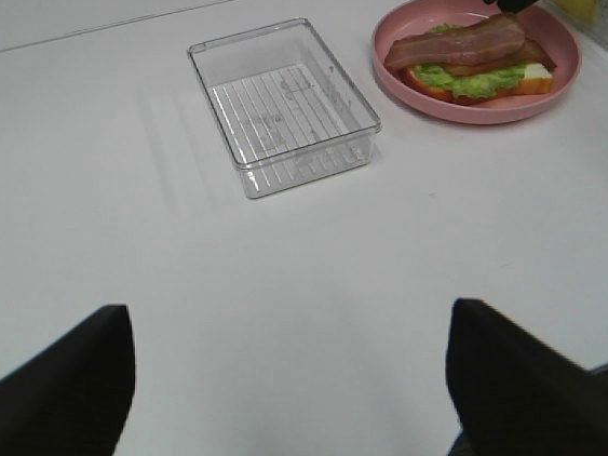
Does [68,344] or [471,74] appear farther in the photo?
[471,74]

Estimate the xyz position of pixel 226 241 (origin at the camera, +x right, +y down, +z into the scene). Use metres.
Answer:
(-0.065, 0.011, 0.445)

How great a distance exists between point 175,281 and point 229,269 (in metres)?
0.043

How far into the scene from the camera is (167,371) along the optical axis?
377 mm

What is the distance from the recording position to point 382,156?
50.1cm

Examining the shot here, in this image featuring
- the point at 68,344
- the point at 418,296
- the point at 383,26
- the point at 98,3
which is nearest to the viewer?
the point at 68,344

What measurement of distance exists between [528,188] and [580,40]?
9.68 inches

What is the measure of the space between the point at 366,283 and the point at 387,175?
0.387ft

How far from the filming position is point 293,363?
0.379 meters

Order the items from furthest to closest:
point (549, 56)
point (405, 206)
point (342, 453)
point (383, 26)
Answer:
point (383, 26)
point (549, 56)
point (405, 206)
point (342, 453)

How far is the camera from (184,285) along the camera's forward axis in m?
0.420

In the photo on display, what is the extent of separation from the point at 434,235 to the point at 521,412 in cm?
35.9

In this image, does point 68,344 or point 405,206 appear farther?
point 405,206

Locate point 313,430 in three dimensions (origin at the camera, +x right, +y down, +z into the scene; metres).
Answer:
(0.006, 0.129, 0.351)

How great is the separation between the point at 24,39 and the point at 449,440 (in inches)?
25.15

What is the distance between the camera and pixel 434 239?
44.1 centimetres

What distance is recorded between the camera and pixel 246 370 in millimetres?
376

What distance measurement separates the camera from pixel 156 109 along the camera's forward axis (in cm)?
55.2

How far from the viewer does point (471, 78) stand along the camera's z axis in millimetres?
524

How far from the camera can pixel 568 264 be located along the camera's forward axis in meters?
0.423

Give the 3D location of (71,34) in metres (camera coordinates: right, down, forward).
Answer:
(-0.288, -0.240, 0.646)

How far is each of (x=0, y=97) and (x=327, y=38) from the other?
372 millimetres

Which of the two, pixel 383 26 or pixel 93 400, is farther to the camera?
pixel 383 26
